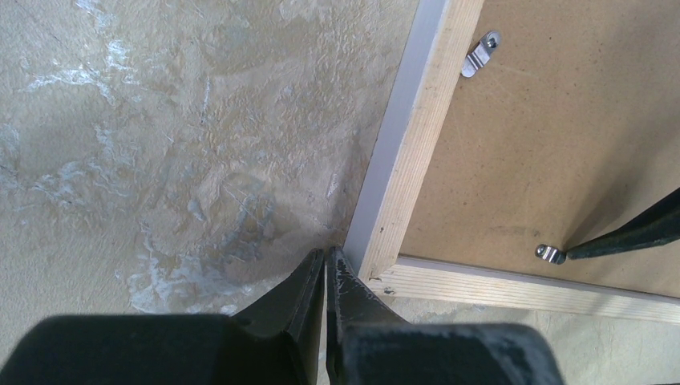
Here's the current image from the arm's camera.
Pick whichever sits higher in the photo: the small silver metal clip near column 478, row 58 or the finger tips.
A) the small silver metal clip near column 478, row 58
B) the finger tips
A
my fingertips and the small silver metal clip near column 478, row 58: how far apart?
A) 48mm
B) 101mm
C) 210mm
B
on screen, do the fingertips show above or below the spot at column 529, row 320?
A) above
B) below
A
